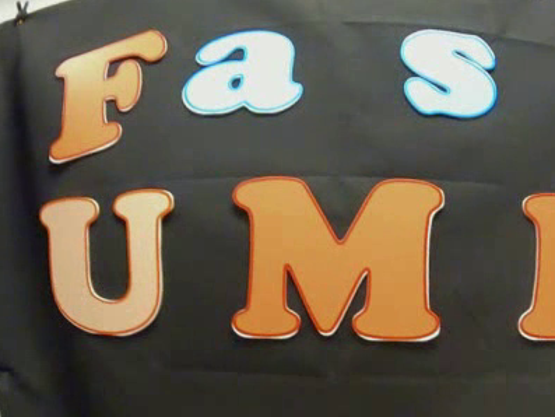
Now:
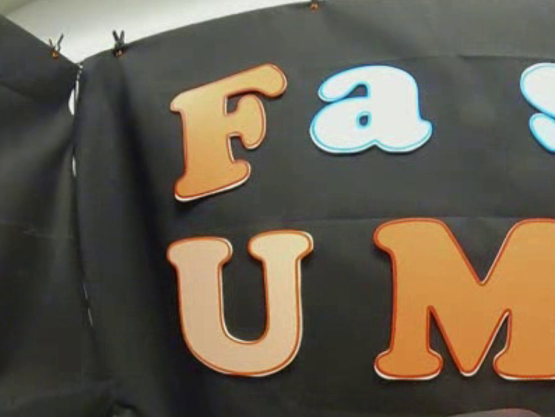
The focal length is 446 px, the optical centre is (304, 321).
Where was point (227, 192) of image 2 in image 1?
[97, 153]
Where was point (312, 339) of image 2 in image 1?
[173, 298]
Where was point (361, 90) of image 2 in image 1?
[238, 54]
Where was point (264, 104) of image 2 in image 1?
[143, 68]
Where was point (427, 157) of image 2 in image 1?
[293, 118]
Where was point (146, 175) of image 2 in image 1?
[27, 140]
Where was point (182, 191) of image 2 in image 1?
[56, 153]
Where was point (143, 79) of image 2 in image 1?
[36, 47]
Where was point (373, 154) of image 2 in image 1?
[241, 115]
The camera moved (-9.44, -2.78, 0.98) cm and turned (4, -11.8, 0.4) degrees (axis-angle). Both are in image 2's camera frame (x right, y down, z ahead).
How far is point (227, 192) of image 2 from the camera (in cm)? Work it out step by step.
Match in image 1: (97, 153)
Lens distortion: too large to triangulate
Estimated depth ≈ 87.7 cm
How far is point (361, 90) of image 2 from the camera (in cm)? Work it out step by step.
Match in image 1: (238, 54)
Lens distortion: too large to triangulate
Estimated depth ≈ 79.2 cm
